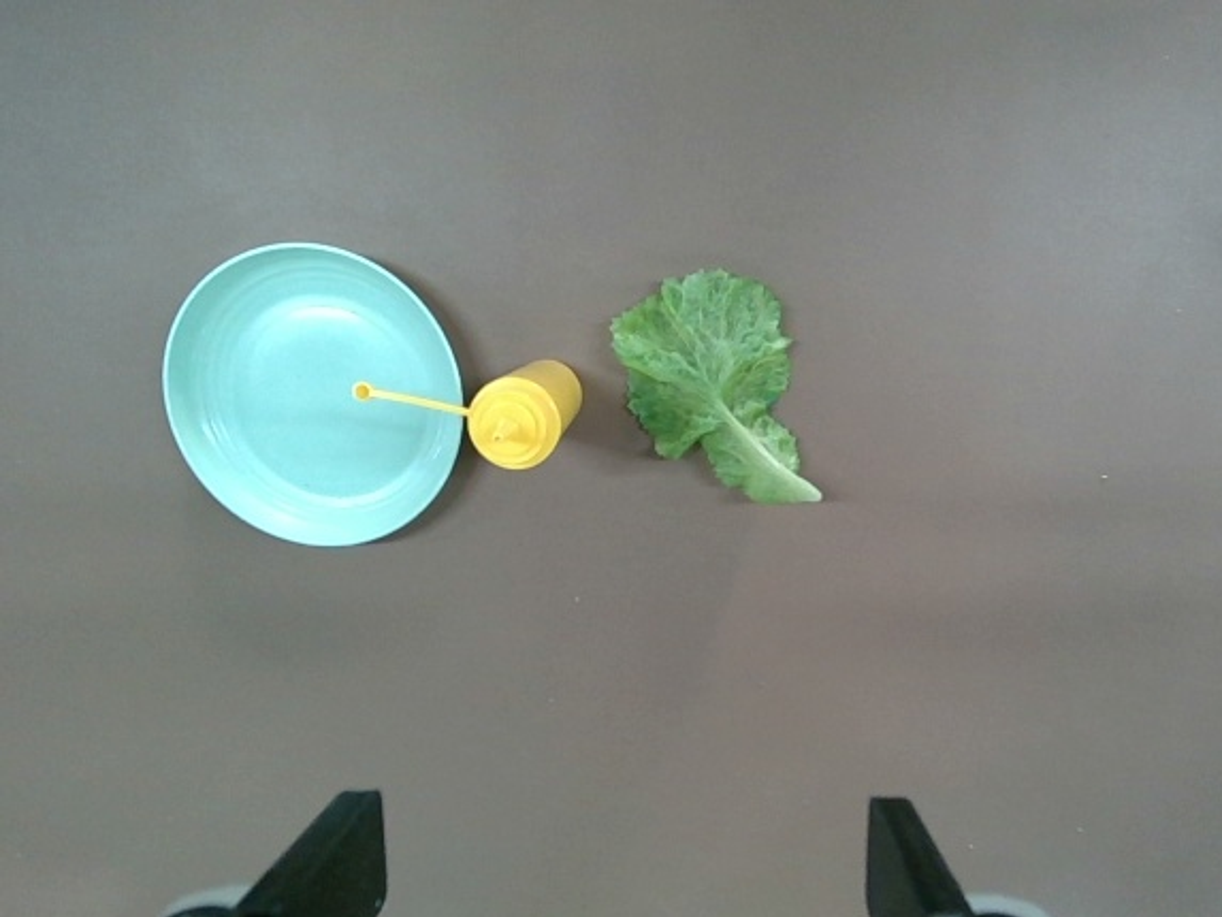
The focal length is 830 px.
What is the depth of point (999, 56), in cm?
50.8
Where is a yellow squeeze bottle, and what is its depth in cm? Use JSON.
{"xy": [521, 412], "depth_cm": 41.4}
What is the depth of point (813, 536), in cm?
58.5
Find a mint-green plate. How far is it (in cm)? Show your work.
Pixel: (297, 395)
Edge pixels: (312, 244), (312, 544)
Size in the image = 544 − 244 = 300 px
Physical size ≈ 20.0 cm
Depth = focal length × physical size / size in the image = 830 × 20.0 / 300 = 55.3 cm
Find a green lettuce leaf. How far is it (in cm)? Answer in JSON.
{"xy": [709, 387], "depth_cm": 53.8}
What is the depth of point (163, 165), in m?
0.529
